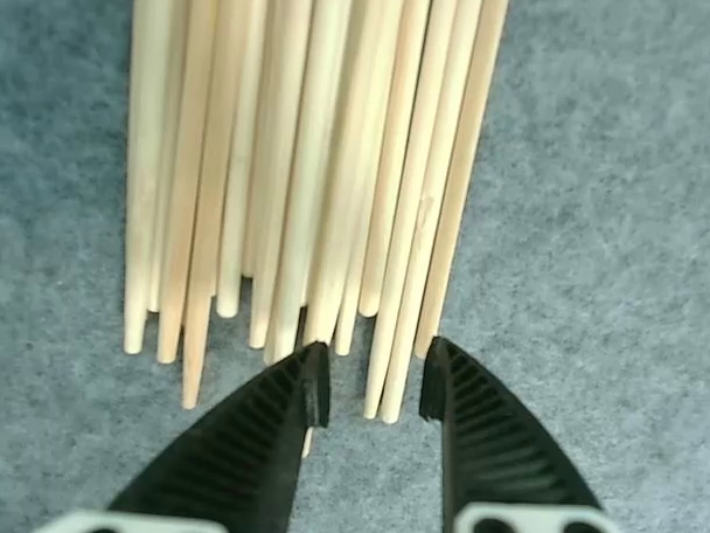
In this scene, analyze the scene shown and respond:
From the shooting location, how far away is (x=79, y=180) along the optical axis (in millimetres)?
127

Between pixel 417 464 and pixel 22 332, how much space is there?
0.119m

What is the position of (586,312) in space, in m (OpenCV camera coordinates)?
(0.067, 0.013, 0.151)

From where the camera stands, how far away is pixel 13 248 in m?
0.132

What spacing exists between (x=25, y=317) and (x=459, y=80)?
0.124 meters

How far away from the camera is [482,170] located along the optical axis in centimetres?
13.3

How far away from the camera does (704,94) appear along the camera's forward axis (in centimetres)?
13.1

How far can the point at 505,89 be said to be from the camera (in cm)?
12.7

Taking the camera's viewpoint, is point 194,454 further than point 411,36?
No

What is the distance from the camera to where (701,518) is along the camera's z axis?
18.7 centimetres

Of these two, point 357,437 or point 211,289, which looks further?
point 357,437

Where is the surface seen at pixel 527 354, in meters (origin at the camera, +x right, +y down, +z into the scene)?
(0.051, 0.026, 0.155)

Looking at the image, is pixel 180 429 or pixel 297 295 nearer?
pixel 297 295

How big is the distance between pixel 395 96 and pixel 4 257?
103 millimetres

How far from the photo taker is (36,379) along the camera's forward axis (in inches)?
5.74

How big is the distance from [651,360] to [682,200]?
50 mm

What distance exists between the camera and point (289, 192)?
0.398ft

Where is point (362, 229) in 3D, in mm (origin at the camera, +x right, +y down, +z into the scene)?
(2, -9, 132)

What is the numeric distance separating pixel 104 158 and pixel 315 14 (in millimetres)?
60

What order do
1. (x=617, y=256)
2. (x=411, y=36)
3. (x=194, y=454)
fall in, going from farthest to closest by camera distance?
1. (x=617, y=256)
2. (x=411, y=36)
3. (x=194, y=454)

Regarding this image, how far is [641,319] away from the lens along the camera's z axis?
0.154 metres

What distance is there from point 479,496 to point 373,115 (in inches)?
3.16

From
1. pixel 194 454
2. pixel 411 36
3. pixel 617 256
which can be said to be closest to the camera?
pixel 194 454
